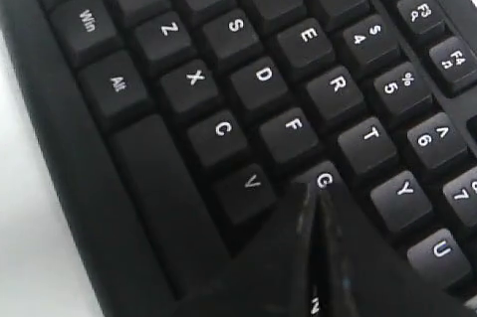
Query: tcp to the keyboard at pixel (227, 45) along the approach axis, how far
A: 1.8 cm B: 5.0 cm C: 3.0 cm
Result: B
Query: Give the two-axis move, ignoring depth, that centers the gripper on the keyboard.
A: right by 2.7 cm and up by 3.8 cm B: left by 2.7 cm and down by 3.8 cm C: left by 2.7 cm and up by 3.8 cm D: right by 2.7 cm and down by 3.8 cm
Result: C
